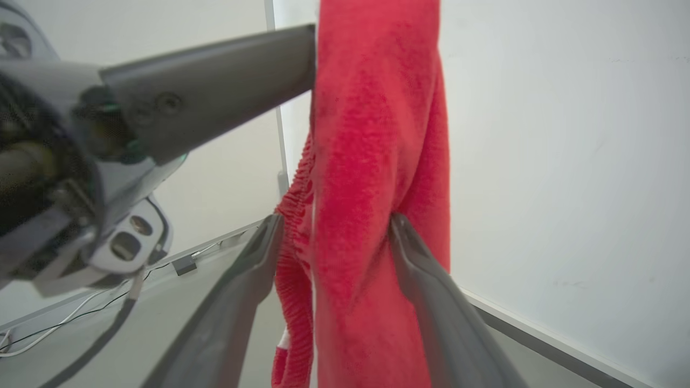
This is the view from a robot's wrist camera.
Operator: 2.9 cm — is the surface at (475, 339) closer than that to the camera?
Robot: nope
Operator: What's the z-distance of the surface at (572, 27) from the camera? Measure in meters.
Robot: 0.374 m
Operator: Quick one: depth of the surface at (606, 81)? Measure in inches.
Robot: 14.5 in
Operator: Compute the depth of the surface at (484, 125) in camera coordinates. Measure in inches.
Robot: 20.1 in
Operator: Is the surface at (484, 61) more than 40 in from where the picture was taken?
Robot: nope
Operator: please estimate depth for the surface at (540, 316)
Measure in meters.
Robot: 0.553 m
